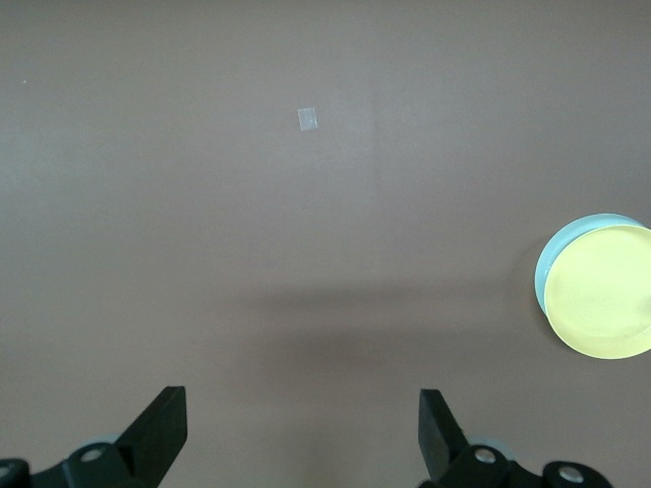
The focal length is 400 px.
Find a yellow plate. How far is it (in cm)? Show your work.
Position in the image: (597, 287)
Endpoints: (597, 230), (597, 357)
Size in pixels = 357 − 230 = 127 px
True size ≈ 18.0 cm
Distance = focal length × true size ÷ size in pixels = 400 × 18.0 ÷ 127 = 56.7 cm
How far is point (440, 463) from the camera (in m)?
0.119
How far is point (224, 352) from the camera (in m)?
0.608
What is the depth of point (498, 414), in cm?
59.2
